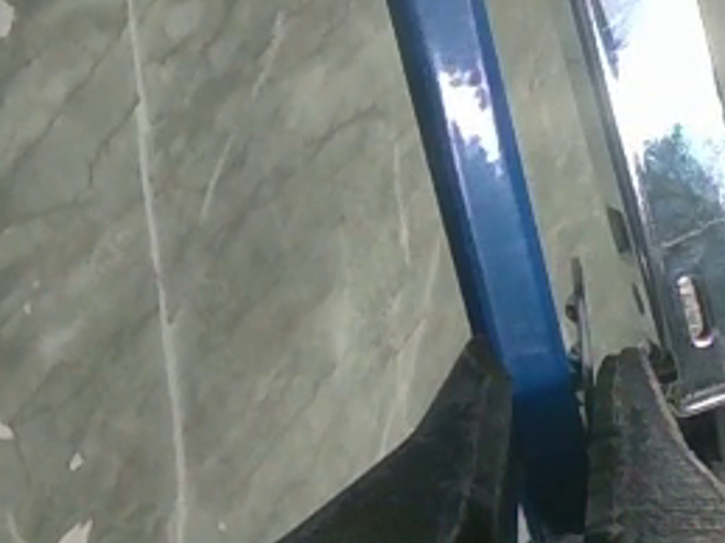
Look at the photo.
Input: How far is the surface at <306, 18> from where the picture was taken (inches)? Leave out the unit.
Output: 10.4
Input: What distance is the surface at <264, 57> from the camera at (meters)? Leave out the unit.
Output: 0.256
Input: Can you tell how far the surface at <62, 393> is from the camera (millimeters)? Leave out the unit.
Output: 231
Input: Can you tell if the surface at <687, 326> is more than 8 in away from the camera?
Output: no
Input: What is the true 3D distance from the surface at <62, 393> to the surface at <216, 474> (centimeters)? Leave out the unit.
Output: 4.6
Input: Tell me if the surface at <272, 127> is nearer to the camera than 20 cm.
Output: no
